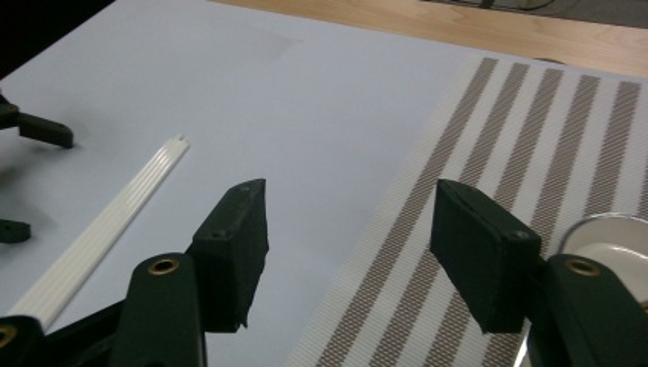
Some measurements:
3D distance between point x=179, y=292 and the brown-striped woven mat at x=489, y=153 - 21.1 centimetres.
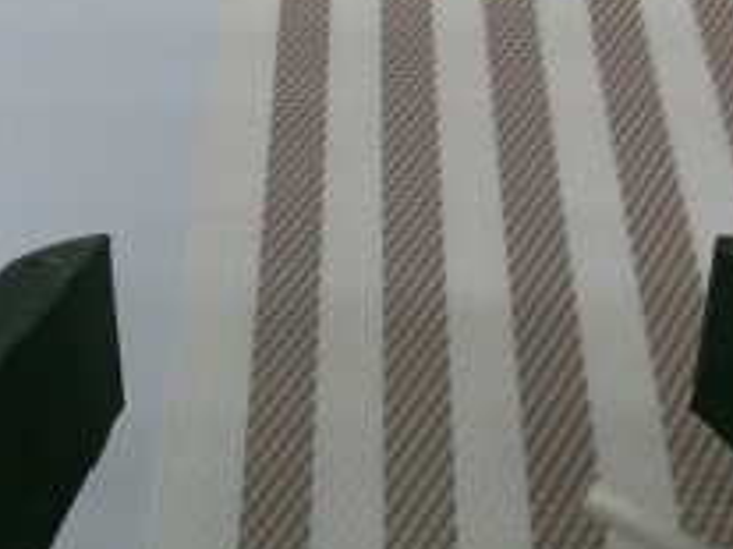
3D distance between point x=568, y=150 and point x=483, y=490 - 6.8 centimetres.
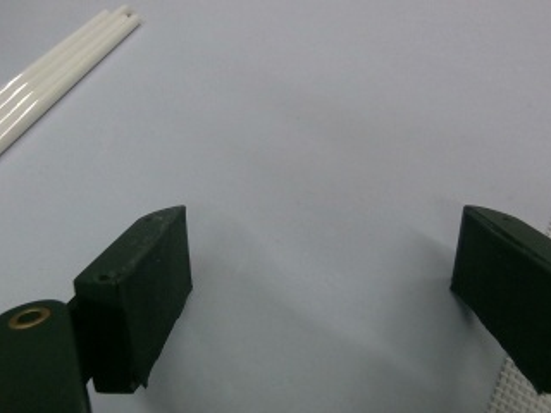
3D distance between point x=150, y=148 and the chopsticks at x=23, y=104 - 5.1 centimetres.
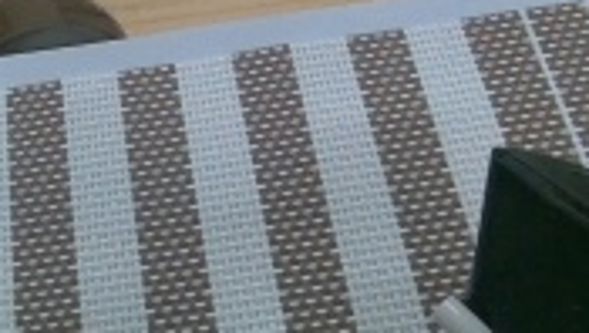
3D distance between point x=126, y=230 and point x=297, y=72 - 4.5 centimetres.
